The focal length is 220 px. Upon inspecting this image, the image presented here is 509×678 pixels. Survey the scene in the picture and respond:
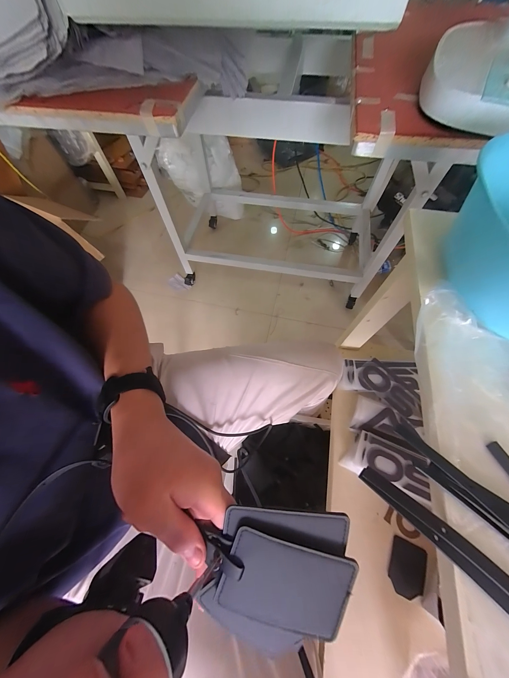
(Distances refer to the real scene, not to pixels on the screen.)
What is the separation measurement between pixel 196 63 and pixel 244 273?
0.832 m

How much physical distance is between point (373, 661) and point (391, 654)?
33 mm

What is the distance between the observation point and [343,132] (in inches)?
21.26

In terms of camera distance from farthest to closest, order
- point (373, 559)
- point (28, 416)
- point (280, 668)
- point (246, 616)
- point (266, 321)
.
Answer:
point (266, 321)
point (373, 559)
point (280, 668)
point (28, 416)
point (246, 616)

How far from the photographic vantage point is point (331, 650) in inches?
15.74

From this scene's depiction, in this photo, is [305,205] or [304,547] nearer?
[304,547]

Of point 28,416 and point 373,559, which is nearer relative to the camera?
point 28,416

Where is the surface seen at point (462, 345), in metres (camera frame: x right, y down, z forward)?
(0.201, 0.007, 0.215)

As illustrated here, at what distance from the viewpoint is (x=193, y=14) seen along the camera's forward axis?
0.858 feet

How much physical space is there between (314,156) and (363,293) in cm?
119.2

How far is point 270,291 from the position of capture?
1.199 m

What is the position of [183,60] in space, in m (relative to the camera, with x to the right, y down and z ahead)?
(-0.120, -0.473, 0.378)

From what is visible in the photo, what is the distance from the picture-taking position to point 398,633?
38.4 cm

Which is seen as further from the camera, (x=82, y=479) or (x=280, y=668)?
(x=280, y=668)

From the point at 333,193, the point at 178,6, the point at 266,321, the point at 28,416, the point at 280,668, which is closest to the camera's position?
the point at 28,416

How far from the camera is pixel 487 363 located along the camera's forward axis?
0.690 feet

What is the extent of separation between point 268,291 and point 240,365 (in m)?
0.832

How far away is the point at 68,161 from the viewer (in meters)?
1.217

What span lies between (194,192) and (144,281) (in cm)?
56.8

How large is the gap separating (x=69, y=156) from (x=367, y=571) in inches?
78.91

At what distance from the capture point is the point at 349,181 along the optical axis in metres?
1.564

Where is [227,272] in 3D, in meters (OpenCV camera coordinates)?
(-0.145, -0.365, 1.213)

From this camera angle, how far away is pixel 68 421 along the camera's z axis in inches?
9.19
